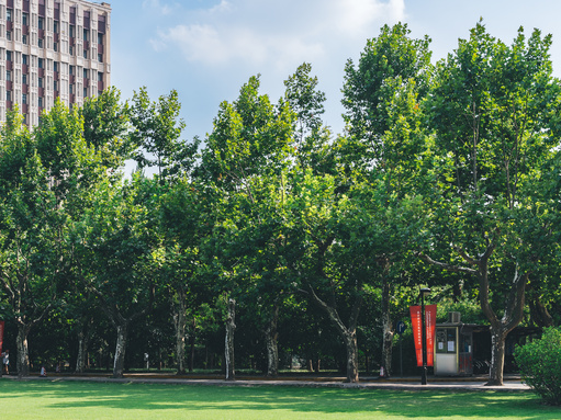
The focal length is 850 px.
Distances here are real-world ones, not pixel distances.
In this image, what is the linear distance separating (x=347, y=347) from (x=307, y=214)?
22.7ft

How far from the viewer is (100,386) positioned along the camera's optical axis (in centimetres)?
3558

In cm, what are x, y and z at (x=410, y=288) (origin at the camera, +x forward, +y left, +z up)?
(4661, -694, -426)

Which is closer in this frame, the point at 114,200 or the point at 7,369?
the point at 114,200

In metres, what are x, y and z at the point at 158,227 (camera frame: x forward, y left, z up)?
(40.11, 5.79, -0.84)

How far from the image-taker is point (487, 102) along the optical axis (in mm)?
31112

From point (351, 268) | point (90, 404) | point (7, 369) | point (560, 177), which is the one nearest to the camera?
point (90, 404)

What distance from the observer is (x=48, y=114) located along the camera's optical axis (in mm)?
45293

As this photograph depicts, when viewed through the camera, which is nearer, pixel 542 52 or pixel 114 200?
pixel 542 52

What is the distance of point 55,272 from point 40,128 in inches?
310

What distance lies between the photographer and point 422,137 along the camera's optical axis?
107 ft

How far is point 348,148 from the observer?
3926 centimetres

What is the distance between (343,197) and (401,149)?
301 cm

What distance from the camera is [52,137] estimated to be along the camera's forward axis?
43.0 meters

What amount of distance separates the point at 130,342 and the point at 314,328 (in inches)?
484

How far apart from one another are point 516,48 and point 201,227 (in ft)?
51.5

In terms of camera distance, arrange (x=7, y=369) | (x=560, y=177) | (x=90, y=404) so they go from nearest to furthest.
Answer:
(x=90, y=404), (x=560, y=177), (x=7, y=369)

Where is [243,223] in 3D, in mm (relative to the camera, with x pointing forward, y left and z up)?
(36443, 1605, -565)

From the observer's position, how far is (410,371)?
46289 mm

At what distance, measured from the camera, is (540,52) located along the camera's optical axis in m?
30.8

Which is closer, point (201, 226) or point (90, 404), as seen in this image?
point (90, 404)

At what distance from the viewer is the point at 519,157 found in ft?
107

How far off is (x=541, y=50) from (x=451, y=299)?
27580mm
